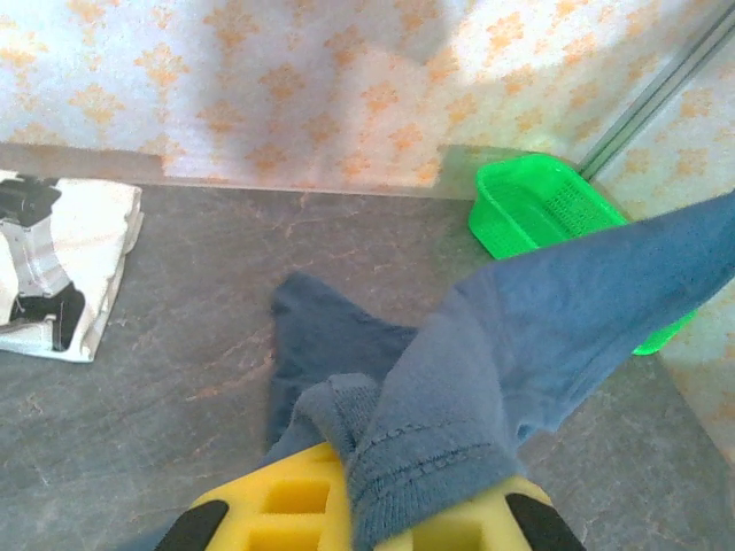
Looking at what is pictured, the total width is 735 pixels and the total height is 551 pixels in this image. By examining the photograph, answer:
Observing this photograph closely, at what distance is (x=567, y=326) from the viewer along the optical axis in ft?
0.83

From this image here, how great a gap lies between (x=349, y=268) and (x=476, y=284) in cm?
41.2

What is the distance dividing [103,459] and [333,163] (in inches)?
19.76

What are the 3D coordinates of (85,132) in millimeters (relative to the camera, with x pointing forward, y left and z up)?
(561, 346, 181)

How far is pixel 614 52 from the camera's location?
0.69m

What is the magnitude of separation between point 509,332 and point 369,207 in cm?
52.1

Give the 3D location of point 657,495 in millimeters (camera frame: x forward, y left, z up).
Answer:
(593, -392, -290)

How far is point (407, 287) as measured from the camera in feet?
2.17

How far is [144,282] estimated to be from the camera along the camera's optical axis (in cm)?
52.9

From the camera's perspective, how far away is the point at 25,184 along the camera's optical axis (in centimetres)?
49.0

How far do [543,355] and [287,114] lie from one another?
19.73 inches

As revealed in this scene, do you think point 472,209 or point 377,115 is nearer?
point 377,115

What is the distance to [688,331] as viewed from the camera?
0.75 m

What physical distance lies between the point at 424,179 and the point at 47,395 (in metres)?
0.63

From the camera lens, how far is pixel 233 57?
538 mm

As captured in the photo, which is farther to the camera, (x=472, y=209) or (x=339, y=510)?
(x=472, y=209)

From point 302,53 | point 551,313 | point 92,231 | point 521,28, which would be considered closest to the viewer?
point 551,313

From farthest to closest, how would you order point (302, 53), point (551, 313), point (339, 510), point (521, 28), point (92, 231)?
point (521, 28) → point (302, 53) → point (92, 231) → point (551, 313) → point (339, 510)

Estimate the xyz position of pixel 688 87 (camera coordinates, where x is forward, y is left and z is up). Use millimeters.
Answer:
(736, -537, 311)

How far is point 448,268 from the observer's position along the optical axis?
0.72 metres

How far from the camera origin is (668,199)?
77.3 cm

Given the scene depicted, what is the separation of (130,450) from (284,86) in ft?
1.50
